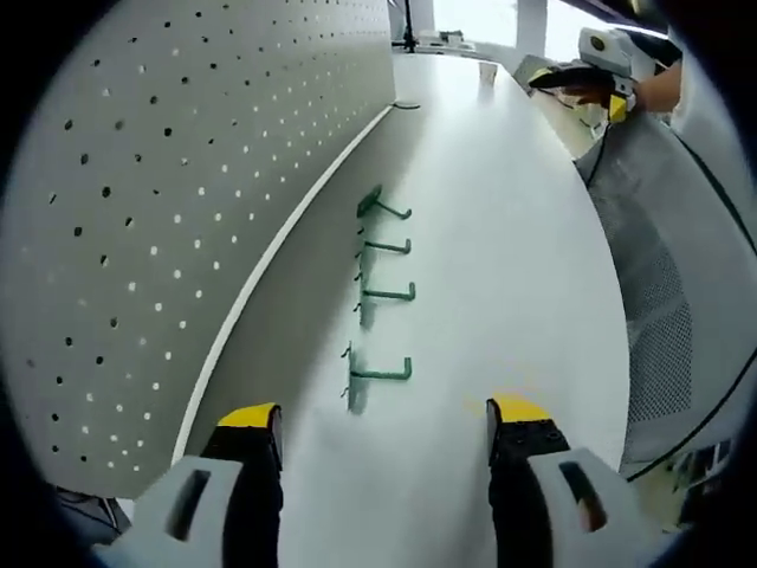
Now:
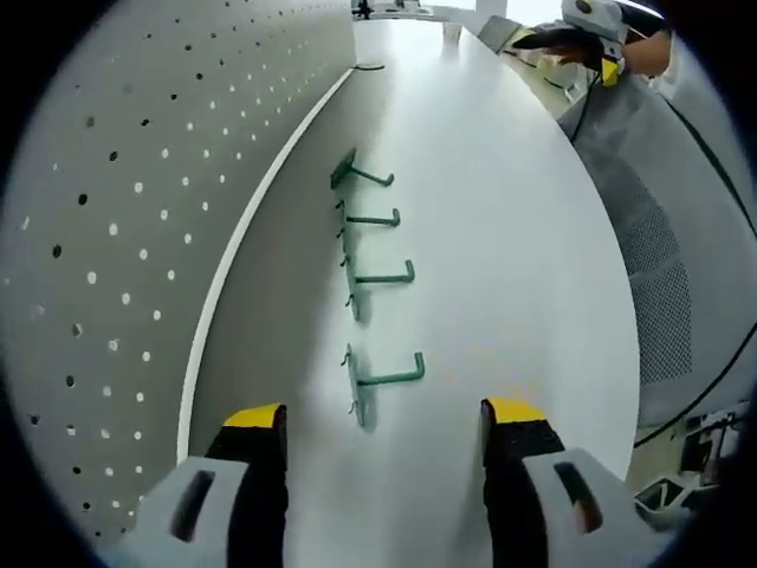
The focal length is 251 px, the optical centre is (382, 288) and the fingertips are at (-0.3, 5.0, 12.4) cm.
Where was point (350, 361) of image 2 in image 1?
[349, 355]
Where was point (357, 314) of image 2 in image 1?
[362, 320]
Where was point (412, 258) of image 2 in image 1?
[416, 281]
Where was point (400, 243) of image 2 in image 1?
[408, 267]
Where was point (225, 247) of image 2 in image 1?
[253, 268]
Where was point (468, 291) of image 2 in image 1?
[462, 312]
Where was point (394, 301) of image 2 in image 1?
[395, 313]
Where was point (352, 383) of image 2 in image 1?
[347, 372]
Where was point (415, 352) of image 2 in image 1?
[405, 356]
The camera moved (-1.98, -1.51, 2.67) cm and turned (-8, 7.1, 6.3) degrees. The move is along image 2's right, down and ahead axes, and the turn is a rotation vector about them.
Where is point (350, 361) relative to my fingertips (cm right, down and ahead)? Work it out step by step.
Same point in image 1: (349, 355)
Lens distortion: small
Corrected for the turn = (349, 355) rotated by (8, -7.1, -6.3) degrees = (324, 325)
Parallax in y = 325 − 361 = -36 px
Pixels from centre = 325 − 288 = 37 px
Depth = (focal length × move down − pixels from centre × move ahead) / parallax = (251 × (-1.51) − 37 × 2.67) / (-36) = (-379.01 − 98.79) / (-36) = -477.8 / (-36) = 13.3 cm
Right of the camera = (x − centre x) × depth / focal length = (350 − 382) × 13.3 / 251 = -1.7 cm
Down from the camera = (y − centre y) × depth / focal length = (361 − 288) × 13.3 / 251 = 3.9 cm
From the fingertips = (right, down, depth) − fingertips = (-1.7, 3.9, 13.3) − (-0.3, 5.0, 12.4) = (-1.4, -1.1, 0.9) cm
Would the fingertips close on that exact spot? maybe
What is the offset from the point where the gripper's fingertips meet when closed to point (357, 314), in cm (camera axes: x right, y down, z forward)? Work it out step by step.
Same point in image 1: (362, 320)
Lens distortion: small
Corrected for the turn = (362, 320) rotated by (8, -7.1, -6.3) degrees = (332, 289)
Parallax in x = 332 − 357 = -25 px
Pixels from centre = 332 − 382 = -50 px
Depth = (focal length × move right − pixels from centre × move ahead) / parallax = (251 × (-1.98) − (-50) × 2.67) / (-25) = (-496.98 − (-133.5)) / (-25) = -363.48 / (-25) = 14.5 cm
Right of the camera = (x − centre x) × depth / focal length = (357 − 382) × 14.5 / 251 = -1.4 cm
Down from the camera = (y − centre y) × depth / focal length = (314 − 288) × 14.5 / 251 = 1.5 cm
From the fingertips = (right, down, depth) − fingertips = (-1.4, 1.5, 14.5) − (-0.3, 5.0, 12.4) = (-1.1, -3.5, 2.1) cm
Would the fingertips close on that exact spot? no
